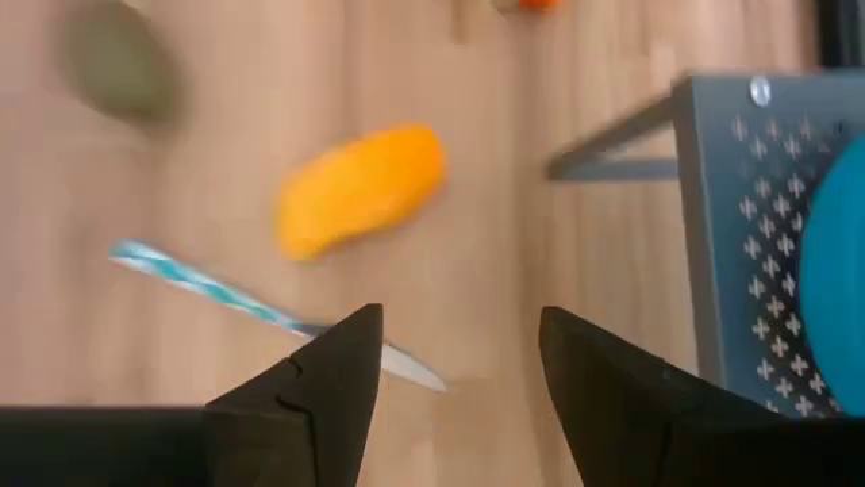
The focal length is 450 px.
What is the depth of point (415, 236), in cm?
30.8
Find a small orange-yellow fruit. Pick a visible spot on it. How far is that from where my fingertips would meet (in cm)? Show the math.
Where the fingertips would meet: pixel (473, 322), depth ~ 10.9 cm
Small orange-yellow fruit: pixel (368, 183), depth ~ 26.7 cm
Ahead = object depth - fingertip depth = 26.7 - 10.9 = 15.8 cm
Right of the fingertips ~ -4.8 cm
Down from the fingertips ~ -5.6 cm
Total distance = sqrt(ahead**2 + right**2 + down**2) = sqrt(15.8**2 + (-4.8)**2 + (-5.6)**2) = 17.4 cm
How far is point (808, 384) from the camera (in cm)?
17.2
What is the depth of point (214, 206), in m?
0.291
